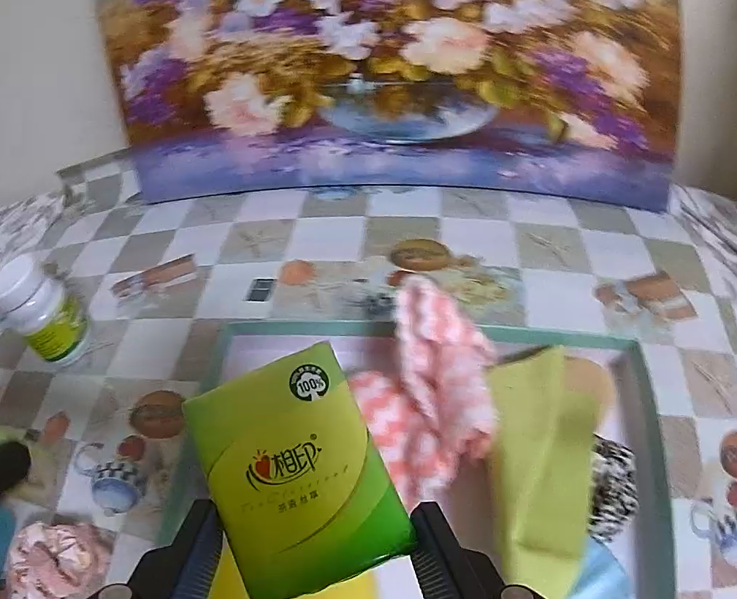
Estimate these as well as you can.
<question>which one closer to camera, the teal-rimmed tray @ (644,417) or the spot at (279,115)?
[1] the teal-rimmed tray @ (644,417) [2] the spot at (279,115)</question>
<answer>[1] the teal-rimmed tray @ (644,417)</answer>
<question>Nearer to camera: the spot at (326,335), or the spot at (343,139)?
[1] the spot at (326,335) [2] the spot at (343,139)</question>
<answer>[1] the spot at (326,335)</answer>
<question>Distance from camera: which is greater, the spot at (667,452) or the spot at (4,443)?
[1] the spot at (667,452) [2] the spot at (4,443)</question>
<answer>[1] the spot at (667,452)</answer>
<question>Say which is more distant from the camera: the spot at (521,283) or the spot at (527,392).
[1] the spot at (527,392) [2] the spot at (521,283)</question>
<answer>[2] the spot at (521,283)</answer>
